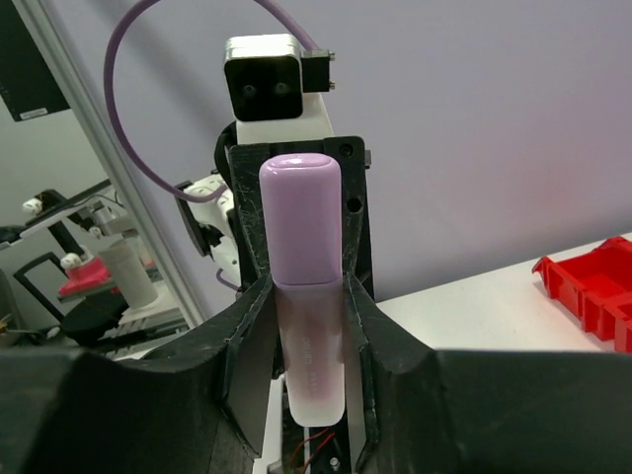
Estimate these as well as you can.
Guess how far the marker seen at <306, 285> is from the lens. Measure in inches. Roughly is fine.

~5 in

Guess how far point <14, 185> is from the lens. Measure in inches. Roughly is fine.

~71 in

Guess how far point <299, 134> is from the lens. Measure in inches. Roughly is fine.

~9 in

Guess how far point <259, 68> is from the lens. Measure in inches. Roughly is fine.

~8 in

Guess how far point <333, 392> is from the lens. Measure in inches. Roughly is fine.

~6 in

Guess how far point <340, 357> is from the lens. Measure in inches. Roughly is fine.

~6 in

